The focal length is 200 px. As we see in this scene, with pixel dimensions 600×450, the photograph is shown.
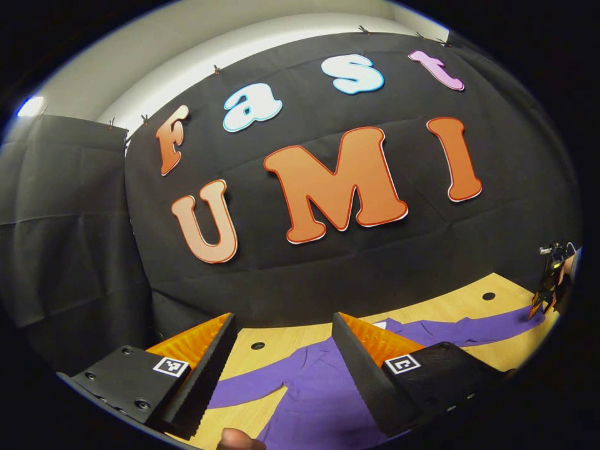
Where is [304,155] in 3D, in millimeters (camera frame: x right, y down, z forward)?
(16, -245, 587)

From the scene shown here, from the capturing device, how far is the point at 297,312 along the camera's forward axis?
0.74m

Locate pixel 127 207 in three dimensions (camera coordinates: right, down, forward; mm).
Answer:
(-941, -120, 792)

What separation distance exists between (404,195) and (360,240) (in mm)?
214

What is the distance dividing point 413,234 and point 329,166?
0.36 metres

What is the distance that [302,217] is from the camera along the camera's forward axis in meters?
0.63

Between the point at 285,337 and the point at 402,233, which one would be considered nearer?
the point at 402,233

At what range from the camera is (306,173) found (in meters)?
0.59

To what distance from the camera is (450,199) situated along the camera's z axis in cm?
50.9

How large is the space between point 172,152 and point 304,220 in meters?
0.70

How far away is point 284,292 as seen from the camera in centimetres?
72.5

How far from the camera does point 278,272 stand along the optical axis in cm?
70.5

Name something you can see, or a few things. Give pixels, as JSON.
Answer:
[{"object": "wooden table", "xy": [449, 309]}, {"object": "purple long-sleeved garment", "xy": [314, 384]}]

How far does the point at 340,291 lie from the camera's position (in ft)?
2.24

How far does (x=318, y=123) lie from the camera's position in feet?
1.86

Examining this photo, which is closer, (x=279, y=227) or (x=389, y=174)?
(x=389, y=174)

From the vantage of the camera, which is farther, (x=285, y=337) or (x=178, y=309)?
(x=178, y=309)

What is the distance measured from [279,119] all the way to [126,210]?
0.95 m
